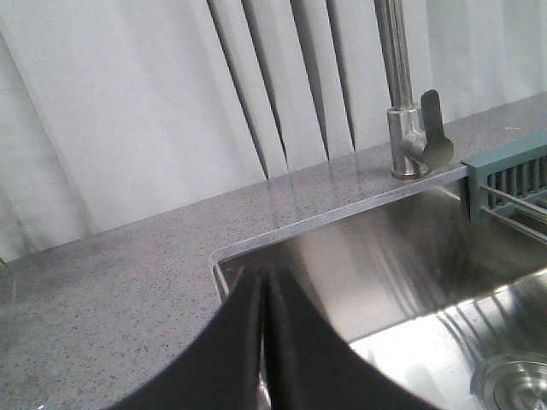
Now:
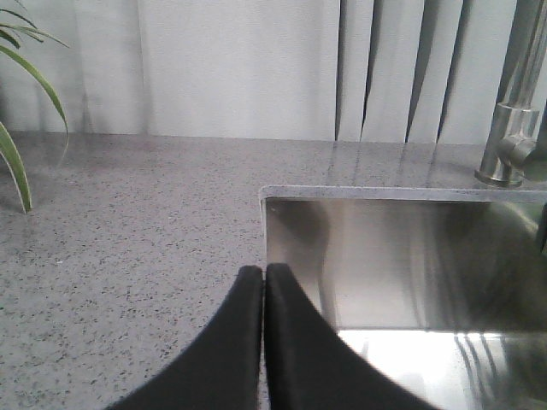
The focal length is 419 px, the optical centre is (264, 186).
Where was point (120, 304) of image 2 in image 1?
out of view
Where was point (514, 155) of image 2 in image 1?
[414, 151]
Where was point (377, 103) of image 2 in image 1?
[291, 135]
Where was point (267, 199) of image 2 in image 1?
[219, 262]
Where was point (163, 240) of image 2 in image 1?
[131, 347]
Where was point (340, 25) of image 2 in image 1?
[234, 81]
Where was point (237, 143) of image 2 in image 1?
[178, 213]
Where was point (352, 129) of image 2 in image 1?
[278, 164]
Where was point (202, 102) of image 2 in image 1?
[133, 187]
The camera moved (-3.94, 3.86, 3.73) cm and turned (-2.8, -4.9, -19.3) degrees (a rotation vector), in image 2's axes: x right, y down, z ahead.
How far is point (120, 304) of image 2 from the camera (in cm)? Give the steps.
Same point in image 1: out of view, so can't triangulate
Estimated depth ~ 29.0 cm
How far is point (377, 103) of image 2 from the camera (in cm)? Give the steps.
Same point in image 1: (291, 135)
Lens distortion: small
With the camera's turn undone = (291, 135) rotated by (2.8, 4.9, 19.3) degrees = (346, 132)
Parallax in x = 346 - 377 = -31 px
Pixels from centre = 346 - 264 = 82 px
Depth = (focal length * move right - pixels from centre * move ahead) / parallax = (419 * (-3.94) - 82 * 3.73) / (-31) = (-1650.86 - 305.86) / (-31) = -1956.72 / (-31) = 63.1 cm
